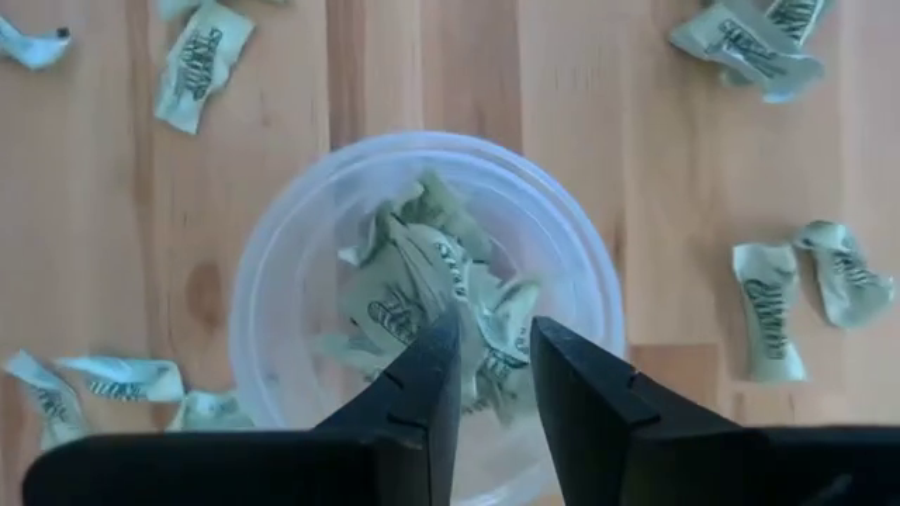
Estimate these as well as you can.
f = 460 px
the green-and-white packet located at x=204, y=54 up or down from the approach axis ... up
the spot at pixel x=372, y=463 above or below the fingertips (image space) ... below
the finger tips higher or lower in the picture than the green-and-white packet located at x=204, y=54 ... lower
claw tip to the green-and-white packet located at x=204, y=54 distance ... 19.9 centimetres
